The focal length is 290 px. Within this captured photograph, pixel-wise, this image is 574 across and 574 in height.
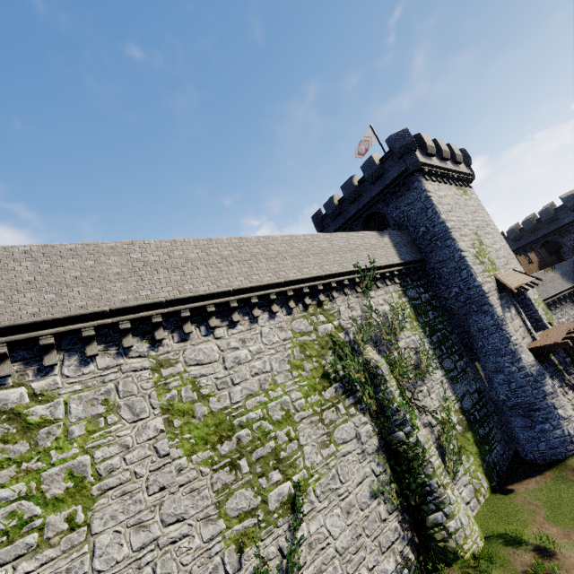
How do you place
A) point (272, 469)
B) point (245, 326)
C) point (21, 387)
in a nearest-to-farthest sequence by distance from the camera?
1. point (21, 387)
2. point (272, 469)
3. point (245, 326)

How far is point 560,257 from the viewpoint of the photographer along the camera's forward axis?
1439 inches

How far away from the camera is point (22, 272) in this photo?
336 inches

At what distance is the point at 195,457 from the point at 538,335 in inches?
934

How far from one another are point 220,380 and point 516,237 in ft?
148

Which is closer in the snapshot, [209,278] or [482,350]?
[209,278]

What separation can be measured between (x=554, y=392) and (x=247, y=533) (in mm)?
18554

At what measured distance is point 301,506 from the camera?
403 inches

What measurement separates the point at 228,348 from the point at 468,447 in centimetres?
1506

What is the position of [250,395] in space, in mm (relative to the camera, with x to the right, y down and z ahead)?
(-1399, 4163, 11055)

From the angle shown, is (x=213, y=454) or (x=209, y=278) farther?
(x=209, y=278)

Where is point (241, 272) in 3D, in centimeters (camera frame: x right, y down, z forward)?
(-198, -65, 1256)

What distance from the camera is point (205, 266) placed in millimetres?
11766

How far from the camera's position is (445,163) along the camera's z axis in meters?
23.9

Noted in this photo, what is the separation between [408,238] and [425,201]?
281 centimetres

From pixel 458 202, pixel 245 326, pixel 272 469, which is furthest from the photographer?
pixel 458 202

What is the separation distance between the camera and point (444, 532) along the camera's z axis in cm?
1184

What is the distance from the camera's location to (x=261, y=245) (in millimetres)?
13789

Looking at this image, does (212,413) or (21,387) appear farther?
(212,413)

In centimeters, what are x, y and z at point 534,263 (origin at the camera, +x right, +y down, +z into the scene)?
(2598, -250, 3017)

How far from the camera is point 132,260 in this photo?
1033cm

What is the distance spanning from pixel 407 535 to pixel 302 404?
7.04 metres

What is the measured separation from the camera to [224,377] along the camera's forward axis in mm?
10820
